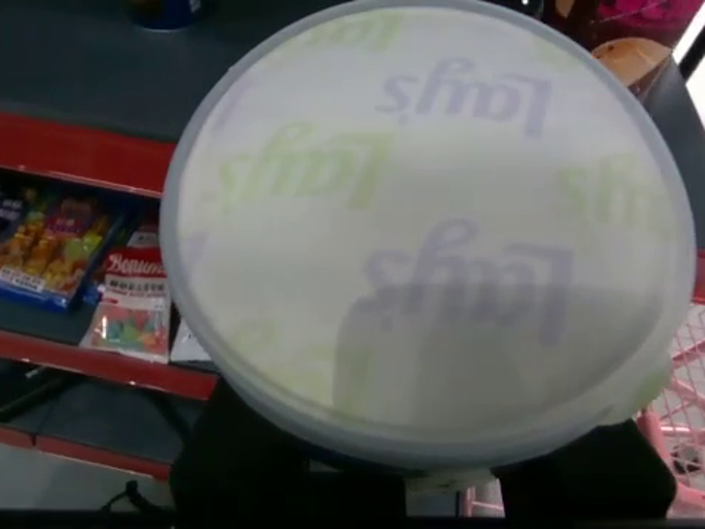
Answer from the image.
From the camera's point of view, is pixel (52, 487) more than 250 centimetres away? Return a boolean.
false
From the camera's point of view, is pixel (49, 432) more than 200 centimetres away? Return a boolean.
false
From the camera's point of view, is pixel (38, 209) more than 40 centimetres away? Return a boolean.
true
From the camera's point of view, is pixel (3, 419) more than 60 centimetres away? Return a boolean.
true
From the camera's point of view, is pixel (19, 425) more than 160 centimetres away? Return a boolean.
false
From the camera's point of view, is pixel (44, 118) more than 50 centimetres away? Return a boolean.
false
